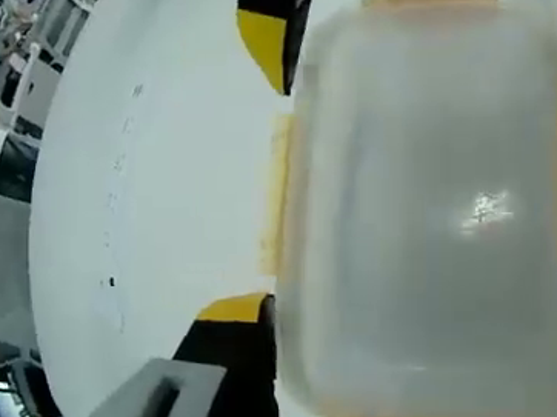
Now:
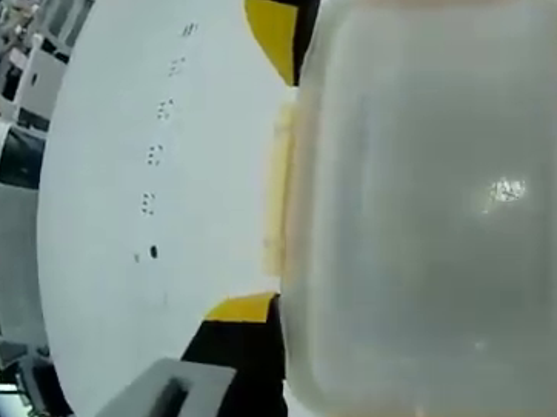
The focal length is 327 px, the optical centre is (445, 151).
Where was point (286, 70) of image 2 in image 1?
moved
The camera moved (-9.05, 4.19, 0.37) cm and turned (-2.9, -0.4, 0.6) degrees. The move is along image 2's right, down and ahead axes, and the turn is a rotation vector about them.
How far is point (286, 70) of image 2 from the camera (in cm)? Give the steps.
Match in image 1: it moved, so can't triangulate
Depth by eye ≈ 11.0 cm
